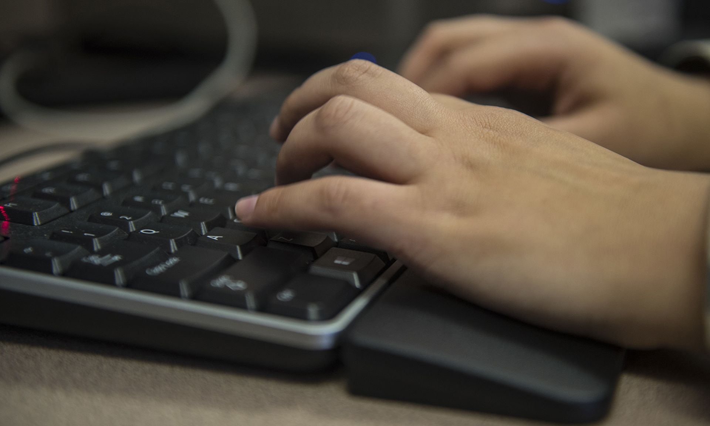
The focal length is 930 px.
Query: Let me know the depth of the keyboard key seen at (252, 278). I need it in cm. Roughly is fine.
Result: Approx. 25 cm.
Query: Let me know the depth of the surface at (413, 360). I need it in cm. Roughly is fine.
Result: Approx. 23 cm.
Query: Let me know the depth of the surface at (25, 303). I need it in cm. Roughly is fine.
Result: Approx. 25 cm.
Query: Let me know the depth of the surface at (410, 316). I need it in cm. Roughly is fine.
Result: Approx. 24 cm.
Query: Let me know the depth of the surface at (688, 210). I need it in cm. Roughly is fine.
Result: Approx. 25 cm.
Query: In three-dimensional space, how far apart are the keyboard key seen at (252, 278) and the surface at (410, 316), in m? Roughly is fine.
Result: Approx. 0.04 m.
